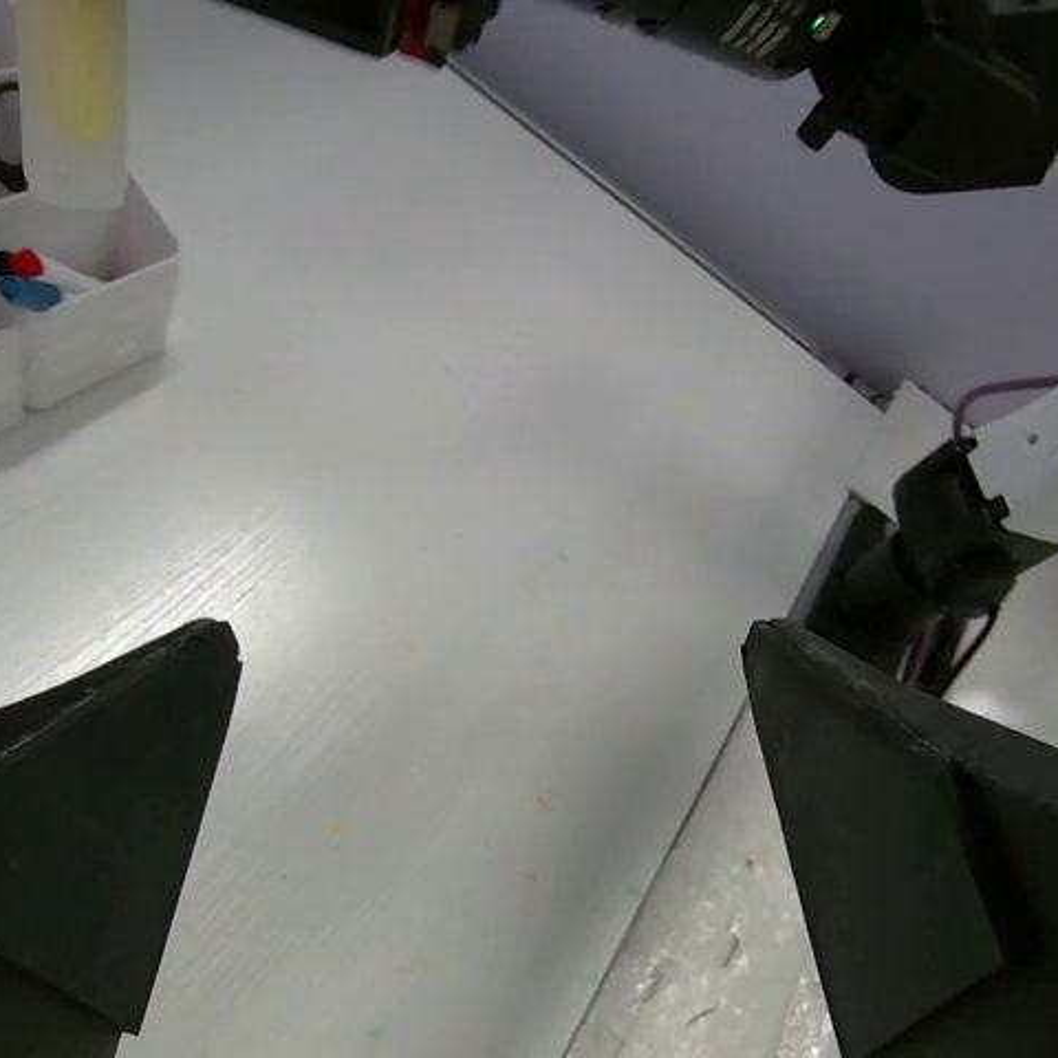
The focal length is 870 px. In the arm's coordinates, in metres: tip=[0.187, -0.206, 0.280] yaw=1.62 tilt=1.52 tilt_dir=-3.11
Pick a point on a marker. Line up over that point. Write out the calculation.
Marker: pixel (34, 296)
Going straight down, the gripper lands at: (268, 945)
Gap right in the image ≈ -0.154 m
Gap up in the image ≈ 0.238 m
Image right, in the arm's axes = (cos(yaw), sin(yaw)) = (cos(1.62), sin(1.62)) = (-0.049, 0.999)
Image up, in the arm's axes = (-sin(yaw), cos(yaw)) = (-0.999, -0.049)
Move = gap right · image right + gap up · image up = -0.154 · (-0.049, 0.999) + 0.238 · (-0.999, -0.049) = (-0.230, -0.166) m
Target = tip + move = (0.187, -0.206) + (-0.230, -0.166) = (-0.043, -0.372) m
Length of the move = √((-0.230)² + (-0.166)²) = 0.284 m
Already lined up (within 0.02 m)? 0.284 ≥ 0.02, so no
